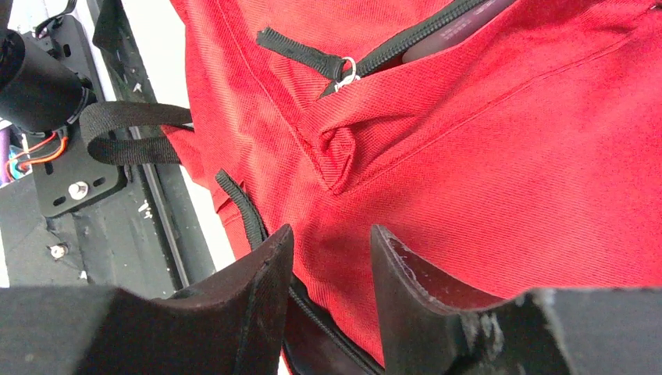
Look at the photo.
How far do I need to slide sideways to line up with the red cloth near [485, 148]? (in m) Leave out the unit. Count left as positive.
-0.079
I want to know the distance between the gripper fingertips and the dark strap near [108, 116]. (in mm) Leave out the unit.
180
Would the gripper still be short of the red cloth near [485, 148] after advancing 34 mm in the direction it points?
Yes.
